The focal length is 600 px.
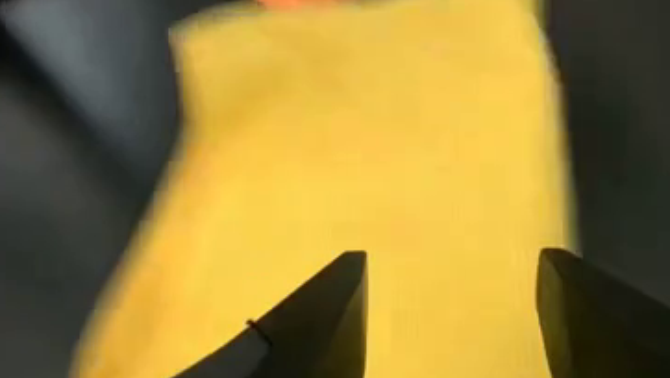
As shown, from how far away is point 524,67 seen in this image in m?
0.22

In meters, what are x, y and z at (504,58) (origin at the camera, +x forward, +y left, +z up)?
(0.225, -0.066, 0.050)

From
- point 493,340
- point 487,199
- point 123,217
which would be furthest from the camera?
point 123,217

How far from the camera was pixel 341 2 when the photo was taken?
27.4 centimetres

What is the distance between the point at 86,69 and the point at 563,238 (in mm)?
314

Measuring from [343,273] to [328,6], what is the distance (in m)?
0.22

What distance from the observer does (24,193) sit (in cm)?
33.1

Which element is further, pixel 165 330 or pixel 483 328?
pixel 165 330

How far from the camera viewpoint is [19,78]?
41.6 centimetres

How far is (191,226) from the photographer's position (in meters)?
0.25

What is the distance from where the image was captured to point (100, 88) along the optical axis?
1.185 feet

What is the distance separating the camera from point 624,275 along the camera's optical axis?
6.52 inches

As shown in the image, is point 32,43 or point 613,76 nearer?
point 613,76

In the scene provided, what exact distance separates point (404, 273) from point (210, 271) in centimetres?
8.0

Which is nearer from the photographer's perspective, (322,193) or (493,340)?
(493,340)

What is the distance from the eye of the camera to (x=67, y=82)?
0.38 metres

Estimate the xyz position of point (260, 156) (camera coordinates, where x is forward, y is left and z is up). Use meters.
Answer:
(0.254, 0.031, 0.014)

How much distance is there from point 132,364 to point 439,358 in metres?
0.12

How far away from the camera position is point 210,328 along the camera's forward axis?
21.9 centimetres

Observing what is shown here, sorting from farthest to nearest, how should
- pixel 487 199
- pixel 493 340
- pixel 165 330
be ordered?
pixel 165 330
pixel 487 199
pixel 493 340

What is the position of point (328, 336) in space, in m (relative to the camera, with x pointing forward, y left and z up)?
(0.072, 0.001, -0.017)

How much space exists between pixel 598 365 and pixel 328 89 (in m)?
0.19

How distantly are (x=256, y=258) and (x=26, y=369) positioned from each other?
0.11 m
